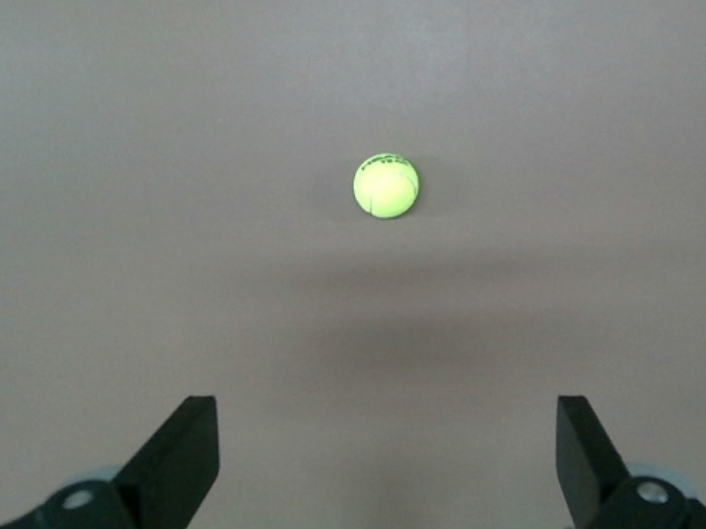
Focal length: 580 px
The tennis ball at <385, 180> is positioned to the gripper's left.
In the pointing direction, the distance still to close between the jaws and the tennis ball at <385, 180> is 16 inches.
